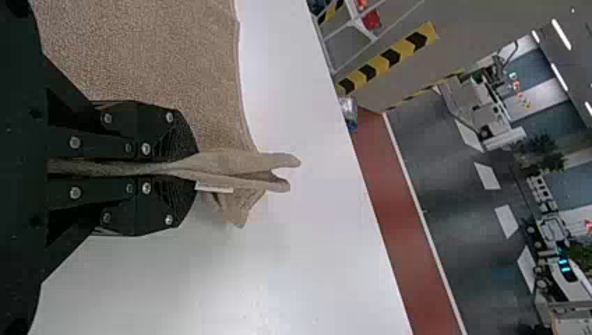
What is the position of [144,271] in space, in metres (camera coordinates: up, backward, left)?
(-0.064, -0.183, 0.095)

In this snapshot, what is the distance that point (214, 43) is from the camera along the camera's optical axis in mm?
284

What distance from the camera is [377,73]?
217.0 cm

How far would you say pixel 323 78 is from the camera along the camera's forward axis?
0.443m

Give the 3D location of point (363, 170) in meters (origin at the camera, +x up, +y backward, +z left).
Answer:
(-0.037, -2.375, -0.494)

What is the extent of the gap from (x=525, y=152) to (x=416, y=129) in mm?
10646

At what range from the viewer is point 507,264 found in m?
4.612

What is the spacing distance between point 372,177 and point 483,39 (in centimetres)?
126.2

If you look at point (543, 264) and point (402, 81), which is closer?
point (402, 81)

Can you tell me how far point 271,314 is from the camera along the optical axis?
234mm

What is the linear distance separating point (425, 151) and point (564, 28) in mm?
7139

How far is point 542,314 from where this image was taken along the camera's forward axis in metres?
4.801

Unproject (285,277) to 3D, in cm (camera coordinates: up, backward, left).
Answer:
(-9.4, -25.8, 1.3)

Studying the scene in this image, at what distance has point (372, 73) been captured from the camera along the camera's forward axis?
86.06 inches

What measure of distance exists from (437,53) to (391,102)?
65.1 cm

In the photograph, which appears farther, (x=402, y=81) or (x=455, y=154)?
(x=455, y=154)

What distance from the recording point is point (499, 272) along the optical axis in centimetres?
411.8

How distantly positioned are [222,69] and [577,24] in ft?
31.613

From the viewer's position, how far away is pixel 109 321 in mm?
161

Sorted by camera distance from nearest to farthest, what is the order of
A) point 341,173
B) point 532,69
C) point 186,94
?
point 186,94
point 341,173
point 532,69

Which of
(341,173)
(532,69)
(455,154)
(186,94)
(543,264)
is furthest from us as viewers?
(532,69)

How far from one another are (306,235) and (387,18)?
7.141 feet

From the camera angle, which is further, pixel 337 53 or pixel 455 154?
pixel 455 154
